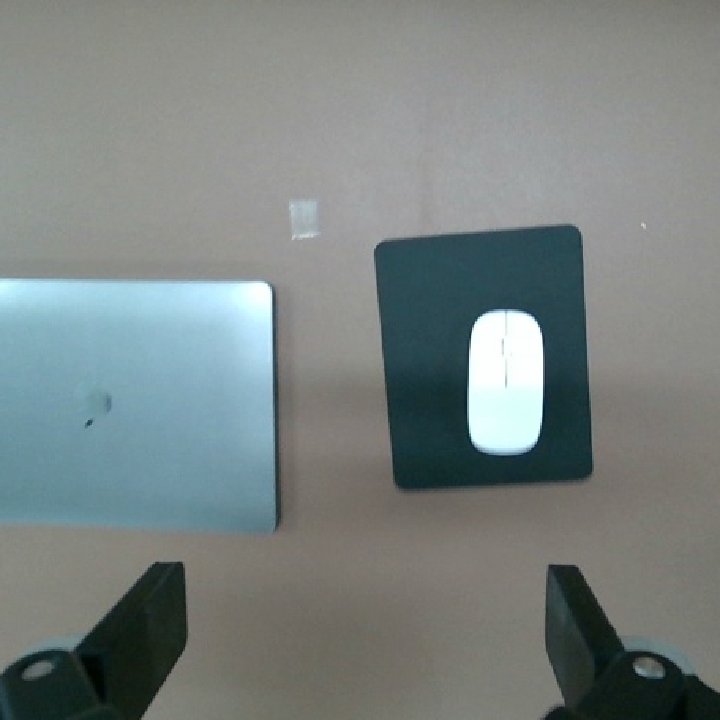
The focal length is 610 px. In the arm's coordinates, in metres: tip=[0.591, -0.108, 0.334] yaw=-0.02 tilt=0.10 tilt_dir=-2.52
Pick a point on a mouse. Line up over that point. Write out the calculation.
Mouse: at (504, 345)
Going straight down, the gripper lands at: (426, 363)
Offset right in the image ≈ 0.062 m
Offset up in the image ≈ 0.017 m
Image right, in the arm's axes = (cos(yaw), sin(yaw)) = (cos(-0.02), sin(-0.02)) = (1.000, -0.020)
Image up, in the arm's axes = (-sin(yaw), cos(yaw)) = (0.020, 1.000)
Move = offset right · image right + offset up · image up = 0.062 · (1.000, -0.020) + 0.017 · (0.020, 1.000) = (0.062, 0.016) m
Goal = tip + move = (0.591, -0.108) + (0.062, 0.016) = (0.653, -0.092) m
Distance to move = √(0.062² + 0.016²) = 0.064 m
Lined up to begin with (within 0.02 m)? 0.064 ≥ 0.02, so no
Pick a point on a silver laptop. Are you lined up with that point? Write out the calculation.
Silver laptop: at (93, 403)
Going straight down, the gripper lands at: (426, 363)
Offset right in the image ≈ -0.277 m
Offset up in the image ≈ -0.031 m
Image right, in the arm's axes = (cos(yaw), sin(yaw)) = (cos(-0.02), sin(-0.02)) = (1.000, -0.020)
Image up, in the arm's axes = (-sin(yaw), cos(yaw)) = (0.020, 1.000)
Move = offset right · image right + offset up · image up = -0.277 · (1.000, -0.020) + (-0.031) · (0.020, 1.000) = (-0.278, -0.025) m
Goal = tip + move = (0.591, -0.108) + (-0.278, -0.025) = (0.313, -0.133) m
Distance to move = √((-0.278)² + (-0.025)²) = 0.279 m
Lined up (within 0.02 m)? 0.279 ≥ 0.02, so no
